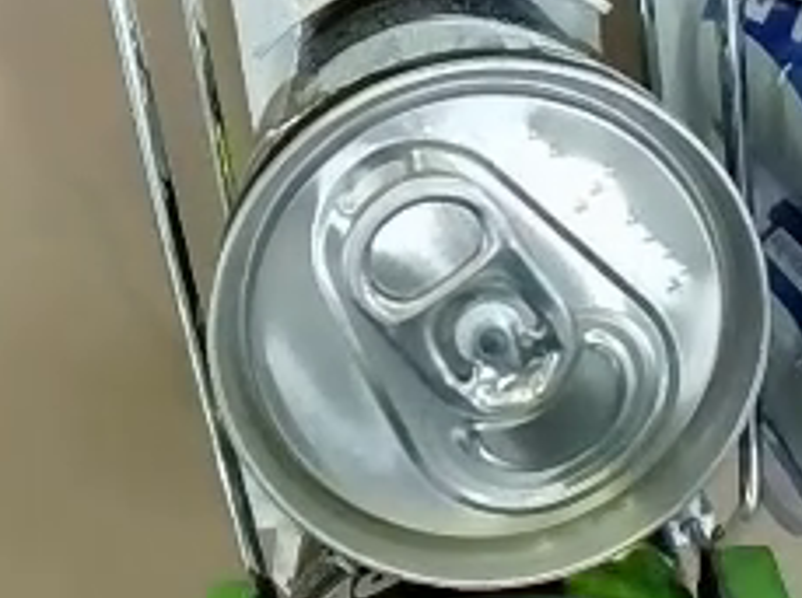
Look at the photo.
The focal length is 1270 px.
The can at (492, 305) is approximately 5 cm in width.
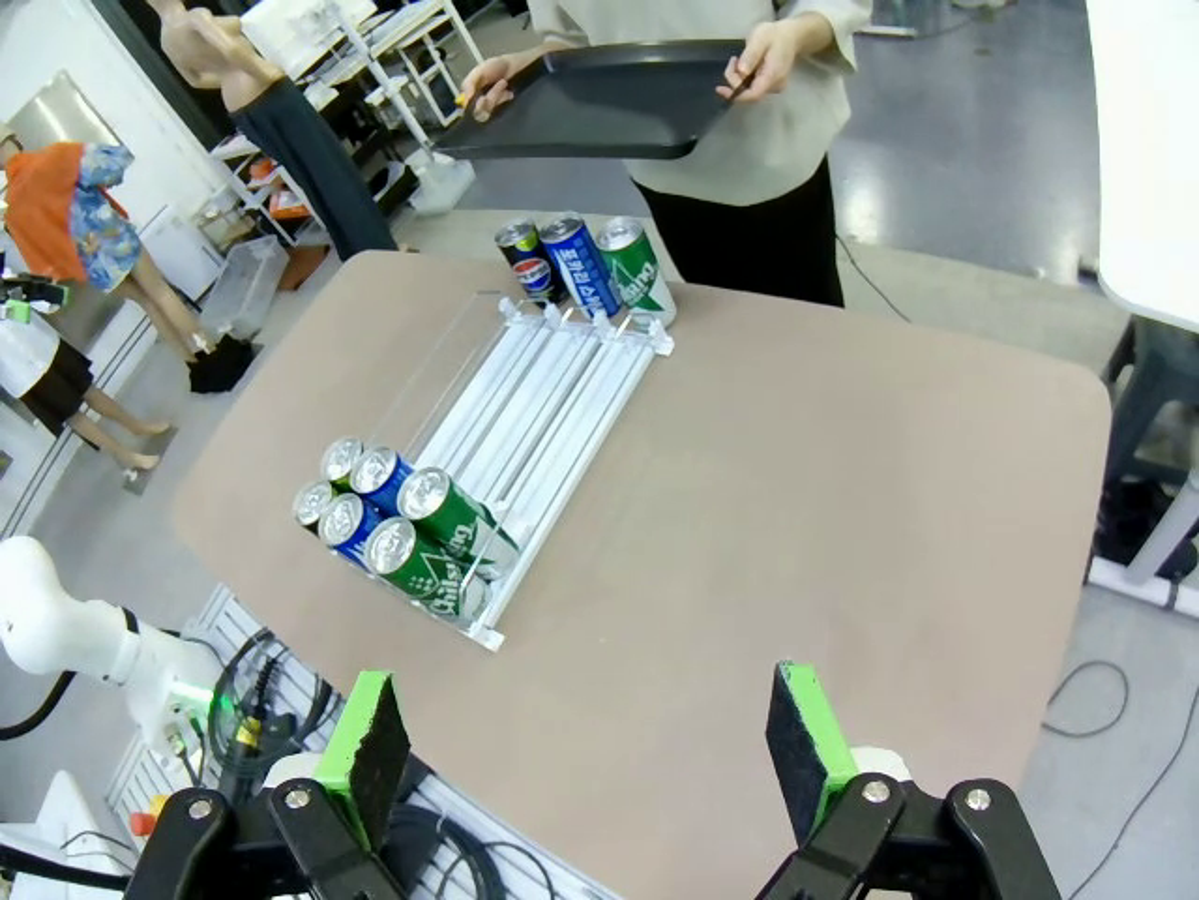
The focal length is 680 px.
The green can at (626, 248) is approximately 5 cm in width.
